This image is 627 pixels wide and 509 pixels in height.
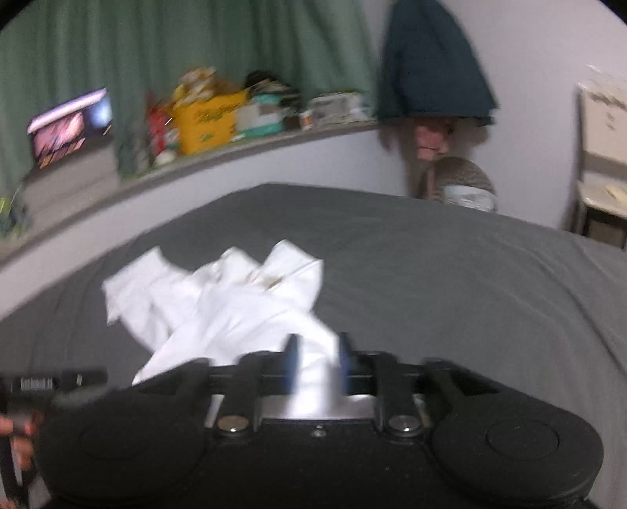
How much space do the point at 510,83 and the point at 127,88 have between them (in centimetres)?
189.7

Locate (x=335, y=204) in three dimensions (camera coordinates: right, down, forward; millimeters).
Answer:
(39, -156, 661)

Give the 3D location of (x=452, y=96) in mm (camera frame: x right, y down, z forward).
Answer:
(593, -778, 1025)

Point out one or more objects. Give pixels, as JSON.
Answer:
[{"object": "white garment", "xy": [220, 305]}]

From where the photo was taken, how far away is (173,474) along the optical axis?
43 mm

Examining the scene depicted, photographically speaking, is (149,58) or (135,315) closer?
(135,315)

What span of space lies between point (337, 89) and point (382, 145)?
37.9 centimetres

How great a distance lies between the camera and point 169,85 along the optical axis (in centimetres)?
110.6

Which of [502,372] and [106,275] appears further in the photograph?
[106,275]

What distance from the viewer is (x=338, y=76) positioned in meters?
1.223

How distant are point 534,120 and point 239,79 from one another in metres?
1.618

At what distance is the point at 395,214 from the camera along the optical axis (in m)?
0.559

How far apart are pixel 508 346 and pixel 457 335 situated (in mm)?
56

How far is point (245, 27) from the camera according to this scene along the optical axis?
1.217 meters

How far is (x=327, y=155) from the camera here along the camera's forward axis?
1.168m

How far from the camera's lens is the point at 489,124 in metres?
1.195

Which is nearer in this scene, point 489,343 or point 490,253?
point 489,343

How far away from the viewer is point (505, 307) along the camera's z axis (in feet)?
0.942
